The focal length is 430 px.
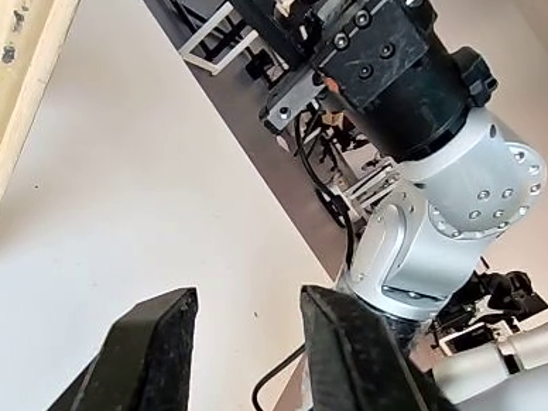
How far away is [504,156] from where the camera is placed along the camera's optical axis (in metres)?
0.25

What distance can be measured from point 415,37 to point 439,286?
6.79 inches

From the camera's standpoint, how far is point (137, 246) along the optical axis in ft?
1.23

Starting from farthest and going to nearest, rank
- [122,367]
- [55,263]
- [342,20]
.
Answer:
1. [55,263]
2. [342,20]
3. [122,367]

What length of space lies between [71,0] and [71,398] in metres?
0.18

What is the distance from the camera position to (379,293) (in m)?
0.31

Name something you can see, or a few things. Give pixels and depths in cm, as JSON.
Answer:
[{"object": "stool leg", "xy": [4, 74], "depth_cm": 19.5}]

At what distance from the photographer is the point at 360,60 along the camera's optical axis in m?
0.21

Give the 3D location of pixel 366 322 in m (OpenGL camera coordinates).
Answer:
(0.016, -0.020, -0.072)

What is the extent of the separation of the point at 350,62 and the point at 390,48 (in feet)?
0.06

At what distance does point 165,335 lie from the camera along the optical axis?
70 millimetres

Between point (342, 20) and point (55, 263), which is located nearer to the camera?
point (342, 20)

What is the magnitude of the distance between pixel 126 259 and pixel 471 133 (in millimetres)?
266

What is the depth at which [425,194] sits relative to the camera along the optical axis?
267 mm

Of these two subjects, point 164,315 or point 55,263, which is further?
point 55,263

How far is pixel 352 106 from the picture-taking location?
22.3 cm

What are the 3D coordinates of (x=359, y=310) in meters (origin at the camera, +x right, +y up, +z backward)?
(0.015, -0.019, -0.076)

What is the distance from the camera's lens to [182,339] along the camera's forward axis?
0.08 m
